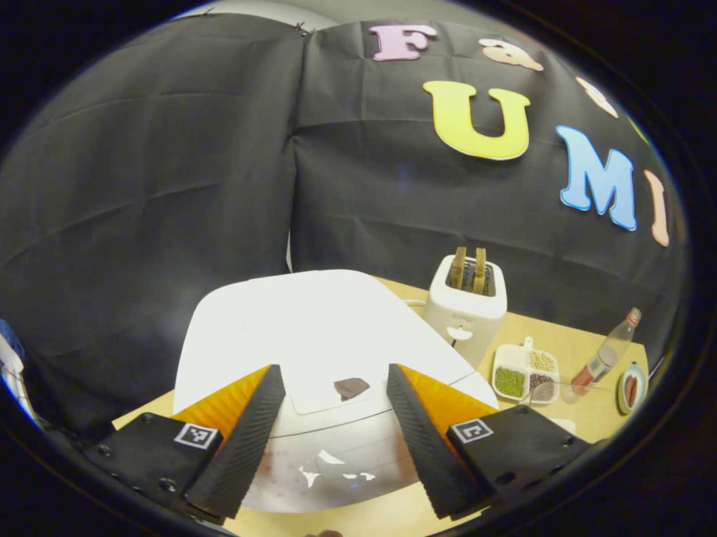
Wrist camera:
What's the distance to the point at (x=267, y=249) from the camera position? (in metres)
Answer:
0.626 m from the camera.
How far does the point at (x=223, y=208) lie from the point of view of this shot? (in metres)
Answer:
Estimated at 0.491 m.
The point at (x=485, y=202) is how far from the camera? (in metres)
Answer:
The point at (x=485, y=202) sits about 0.487 m away.
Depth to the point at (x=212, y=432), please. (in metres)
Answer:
It's 0.054 m away.
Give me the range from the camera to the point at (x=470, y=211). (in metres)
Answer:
The camera is 0.511 m from the point at (x=470, y=211).
